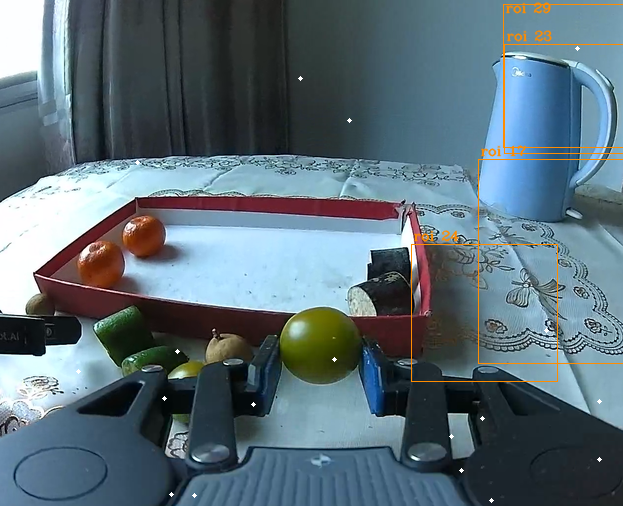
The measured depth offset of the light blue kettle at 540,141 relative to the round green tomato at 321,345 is 28.2cm.
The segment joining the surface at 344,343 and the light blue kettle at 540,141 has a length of 44.3cm.
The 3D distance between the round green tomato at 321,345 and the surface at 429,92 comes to 117.1cm.
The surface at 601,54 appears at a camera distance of 64.4cm.
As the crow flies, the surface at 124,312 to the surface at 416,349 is 18.9cm.
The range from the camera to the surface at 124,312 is 21.8cm.
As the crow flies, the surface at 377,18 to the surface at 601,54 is 74.1cm.
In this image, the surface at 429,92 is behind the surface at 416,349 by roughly 86.3cm.
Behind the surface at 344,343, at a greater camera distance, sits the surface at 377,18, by 94.1cm.
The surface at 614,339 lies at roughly 21.8cm from the camera.
